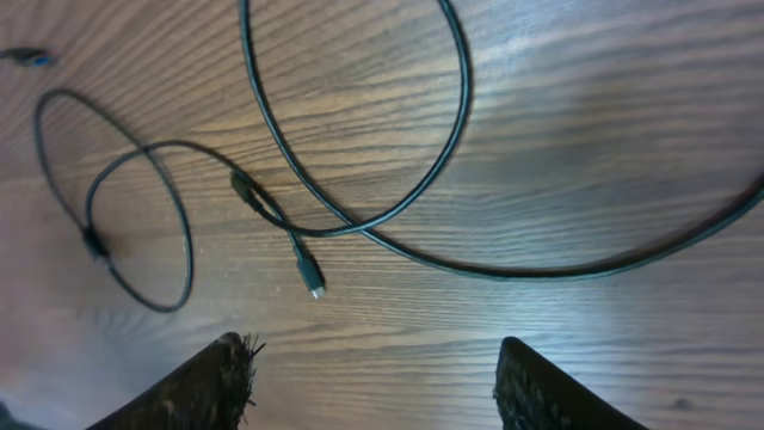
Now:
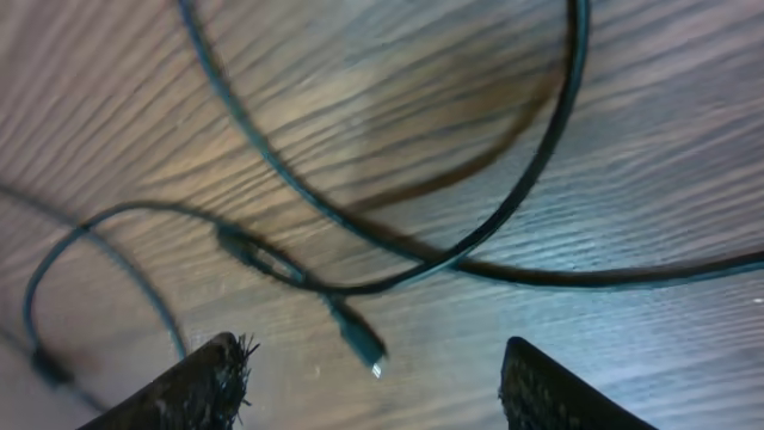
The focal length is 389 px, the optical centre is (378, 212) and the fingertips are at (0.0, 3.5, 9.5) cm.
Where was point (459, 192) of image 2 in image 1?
[388, 188]
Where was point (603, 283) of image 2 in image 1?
[463, 269]
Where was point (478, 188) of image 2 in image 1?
[400, 188]
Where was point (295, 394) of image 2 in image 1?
[260, 305]
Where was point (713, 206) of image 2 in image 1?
[531, 236]
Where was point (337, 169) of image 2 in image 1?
[317, 154]
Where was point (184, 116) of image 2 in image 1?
[230, 93]
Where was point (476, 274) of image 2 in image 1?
[389, 244]
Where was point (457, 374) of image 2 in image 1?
[369, 311]
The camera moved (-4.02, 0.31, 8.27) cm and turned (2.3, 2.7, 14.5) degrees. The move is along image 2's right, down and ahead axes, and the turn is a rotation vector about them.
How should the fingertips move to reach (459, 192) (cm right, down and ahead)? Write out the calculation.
In image 1: (388, 188)
Lens distortion: small
Without the rotation = (388, 188) rotated by (-2.3, -2.7, -14.5) degrees = (366, 204)
Disparity in x = 366 - 459 = -93 px
Pixels from centre = 366 - 378 = -12 px
Depth = (focal length * move right - pixels from centre * move ahead) / disparity = (389 * (-4.02) - (-12) * 8.27) / (-93) = (-1563.78 - (-99.24)) / (-93) = -1464.54 / (-93) = 15.7 cm
Right of the camera = (x - centre x) * depth / focal length = (459 - 378) * 15.7 / 389 = 3.3 cm
Down from the camera = (y - centre y) * depth / focal length = (192 - 212) * 15.7 / 389 = -0.8 cm
From the fingertips = (right, down, depth) - fingertips = (3.3, -0.8, 15.7) - (0.0, 3.5, 9.5) = (3.3, -4.3, 6.2) cm
Would closing now pinch that exact spot? no
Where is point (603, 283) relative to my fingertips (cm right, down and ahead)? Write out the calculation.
In image 1: (463, 269)
Lens distortion: small
Without the rotation = (463, 269) rotated by (-2.3, -2.7, -14.5) degrees = (458, 263)
Disparity in x = 458 - 603 = -145 px
Pixels from centre = 458 - 378 = 80 px
Depth = (focal length * move right - pixels from centre * move ahead) / disparity = (389 * (-4.02) - 80 * 8.27) / (-145) = (-1563.78 - 661.6) / (-145) = -2225.38 / (-145) = 15.3 cm
Right of the camera = (x - centre x) * depth / focal length = (603 - 378) * 15.3 / 389 = 8.8 cm
Down from the camera = (y - centre y) * depth / focal length = (283 - 212) * 15.3 / 389 = 2.8 cm
From the fingertips = (right, down, depth) - fingertips = (8.8, 2.8, 15.3) - (0.0, 3.5, 9.5) = (8.8, -0.7, 5.8) cm
Would closing now pinch that exact spot? no
